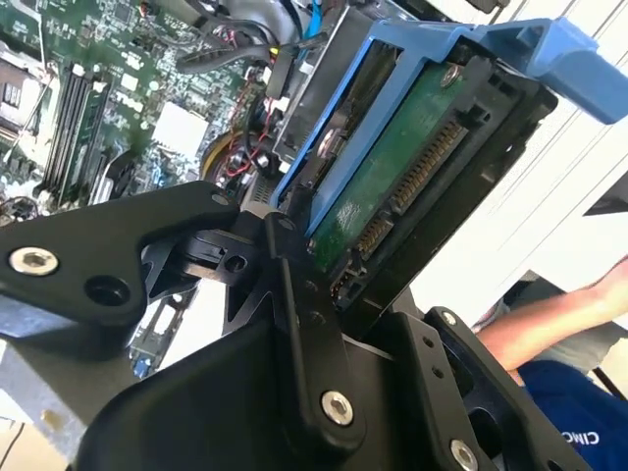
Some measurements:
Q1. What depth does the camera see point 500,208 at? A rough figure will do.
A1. around 0.47 m

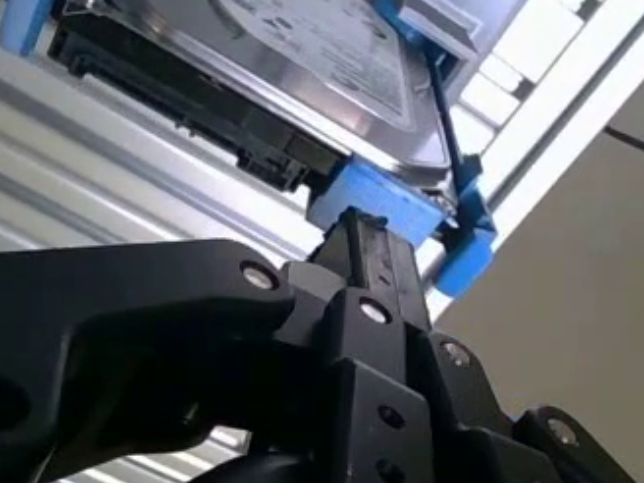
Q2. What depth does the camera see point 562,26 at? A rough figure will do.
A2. around 0.31 m

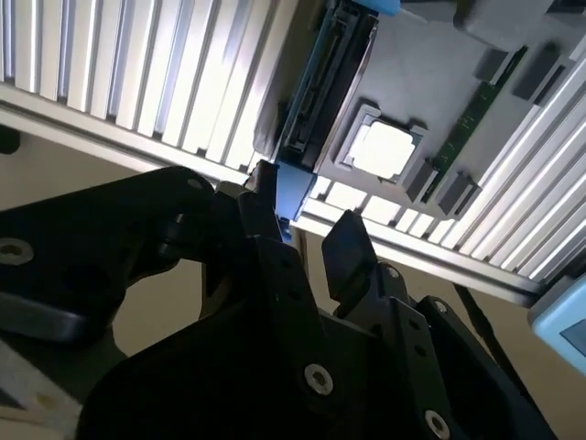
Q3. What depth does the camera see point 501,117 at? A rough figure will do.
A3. around 0.30 m

